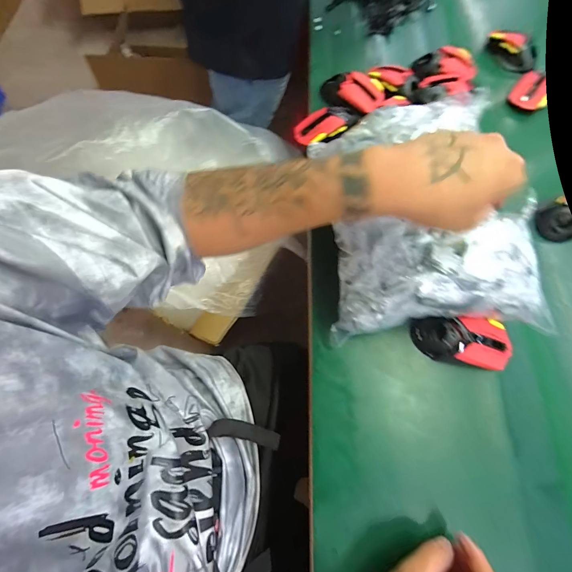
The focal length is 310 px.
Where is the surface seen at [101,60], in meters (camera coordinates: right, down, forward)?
(-0.647, -0.791, 1.076)

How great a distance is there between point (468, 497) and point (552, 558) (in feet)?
0.325

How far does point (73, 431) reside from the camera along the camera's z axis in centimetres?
20.7

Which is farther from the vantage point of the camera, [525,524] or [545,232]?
[545,232]

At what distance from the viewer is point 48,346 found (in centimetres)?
20.5

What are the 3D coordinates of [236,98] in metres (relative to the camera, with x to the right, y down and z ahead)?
(-0.112, -0.428, 0.697)

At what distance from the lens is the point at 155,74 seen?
112.3 centimetres

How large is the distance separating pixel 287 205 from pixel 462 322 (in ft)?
0.934

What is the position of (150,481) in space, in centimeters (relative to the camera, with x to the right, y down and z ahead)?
(-12.1, 17.5, 27.4)

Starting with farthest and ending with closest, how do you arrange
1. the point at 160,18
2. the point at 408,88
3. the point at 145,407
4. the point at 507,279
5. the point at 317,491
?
the point at 160,18 → the point at 408,88 → the point at 317,491 → the point at 507,279 → the point at 145,407

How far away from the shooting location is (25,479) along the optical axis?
17.4cm

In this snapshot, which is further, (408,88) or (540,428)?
(408,88)

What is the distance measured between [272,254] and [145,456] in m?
0.444

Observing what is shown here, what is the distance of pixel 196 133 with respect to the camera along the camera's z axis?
0.560 meters

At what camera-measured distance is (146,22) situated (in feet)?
5.060

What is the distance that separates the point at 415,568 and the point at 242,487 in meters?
0.205

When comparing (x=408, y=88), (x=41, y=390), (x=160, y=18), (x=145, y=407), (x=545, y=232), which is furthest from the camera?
(x=160, y=18)

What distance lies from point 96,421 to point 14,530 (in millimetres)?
66

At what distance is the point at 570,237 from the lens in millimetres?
483

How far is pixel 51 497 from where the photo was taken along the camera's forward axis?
183 mm

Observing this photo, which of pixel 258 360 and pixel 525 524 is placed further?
pixel 258 360

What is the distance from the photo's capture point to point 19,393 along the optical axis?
17.7 centimetres

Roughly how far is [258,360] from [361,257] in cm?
26.9
